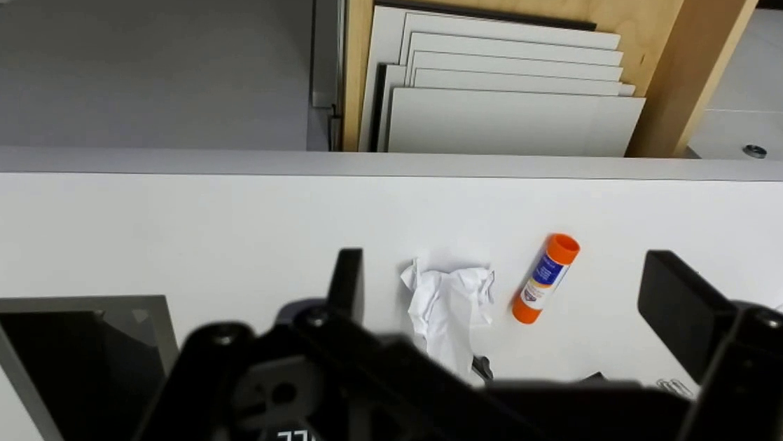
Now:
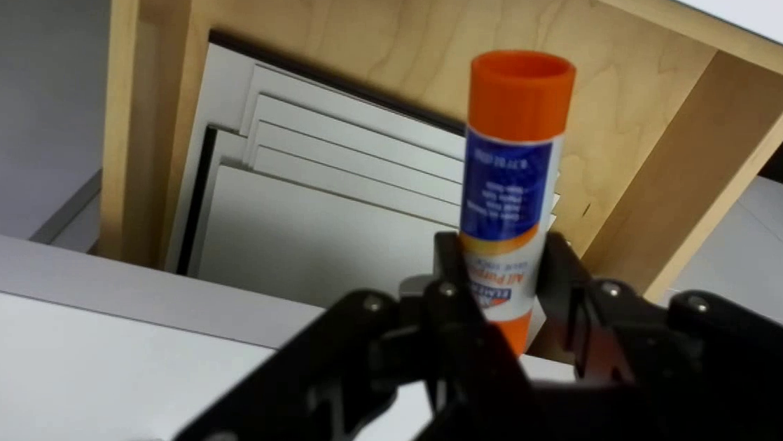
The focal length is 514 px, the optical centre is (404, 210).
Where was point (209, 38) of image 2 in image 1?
[374, 3]
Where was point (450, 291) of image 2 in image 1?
on the gripper
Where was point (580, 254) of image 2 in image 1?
[644, 92]
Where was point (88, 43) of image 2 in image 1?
[231, 36]
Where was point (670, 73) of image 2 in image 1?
out of view
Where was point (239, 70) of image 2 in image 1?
[396, 19]
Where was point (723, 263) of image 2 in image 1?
[754, 85]
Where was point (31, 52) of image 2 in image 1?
[206, 52]
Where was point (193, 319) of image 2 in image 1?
[432, 171]
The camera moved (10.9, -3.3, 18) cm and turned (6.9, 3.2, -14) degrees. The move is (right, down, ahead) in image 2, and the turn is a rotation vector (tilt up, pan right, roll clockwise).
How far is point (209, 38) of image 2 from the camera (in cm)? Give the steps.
Same point in image 1: (374, 3)
Lens distortion: small
Corrected for the turn = (374, 3) rotated by (-6.9, -3.2, 14) degrees = (389, 67)
Shift in x = 389 − 209 = 180 px
Pixels from centre = 389 − 404 = -15 px
Depth = (focal length × move right − pixels from centre × move ahead) / shift = (514 × 10.9 − (-15) × 18) / 180 = (5602.6 − (-270)) / 180 = 5872.6 / 180 = 32.6 cm
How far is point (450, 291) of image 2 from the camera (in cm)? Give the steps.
Same point in image 1: it moves with the camera, so can't triangulate
Estimated depth ≈ 12.6 cm
